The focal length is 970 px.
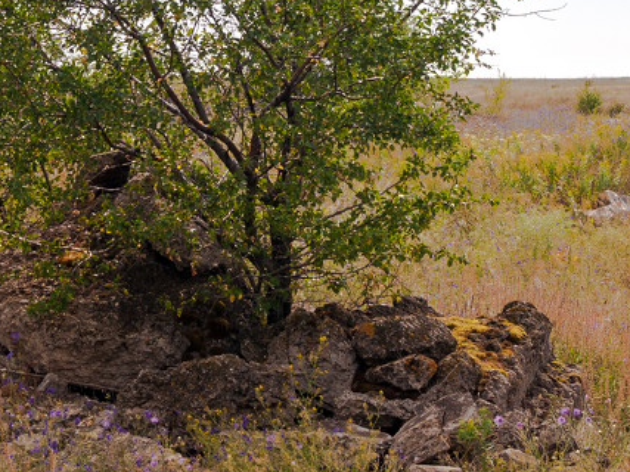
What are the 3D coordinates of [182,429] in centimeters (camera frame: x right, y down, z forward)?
(-81, 117, 583)

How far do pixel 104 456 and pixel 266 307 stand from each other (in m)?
1.89

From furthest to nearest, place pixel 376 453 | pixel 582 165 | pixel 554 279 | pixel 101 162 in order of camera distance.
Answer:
pixel 582 165
pixel 554 279
pixel 101 162
pixel 376 453

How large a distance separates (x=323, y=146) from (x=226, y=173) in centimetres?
86

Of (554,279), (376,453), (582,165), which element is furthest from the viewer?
(582,165)

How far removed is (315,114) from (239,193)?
0.69 m

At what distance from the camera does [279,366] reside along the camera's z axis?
242 inches

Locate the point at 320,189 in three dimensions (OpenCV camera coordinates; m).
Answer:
(0.02, -0.30, 6.13)

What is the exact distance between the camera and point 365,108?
6081 millimetres

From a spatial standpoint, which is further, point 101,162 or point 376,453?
point 101,162

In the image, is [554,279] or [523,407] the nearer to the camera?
[523,407]

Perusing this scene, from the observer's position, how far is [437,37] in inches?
248

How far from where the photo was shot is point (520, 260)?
39.2 feet

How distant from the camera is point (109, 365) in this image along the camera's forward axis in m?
6.23

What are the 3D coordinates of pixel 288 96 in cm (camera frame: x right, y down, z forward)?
(-19, -91, 628)

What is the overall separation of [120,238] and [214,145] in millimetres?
913

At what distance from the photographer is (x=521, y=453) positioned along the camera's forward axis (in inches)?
222

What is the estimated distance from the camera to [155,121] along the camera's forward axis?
19.9 ft

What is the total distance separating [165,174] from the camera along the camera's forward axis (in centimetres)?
618

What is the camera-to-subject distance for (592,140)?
19054 mm

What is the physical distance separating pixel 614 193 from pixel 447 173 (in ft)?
33.6

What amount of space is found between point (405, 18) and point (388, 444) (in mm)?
2666
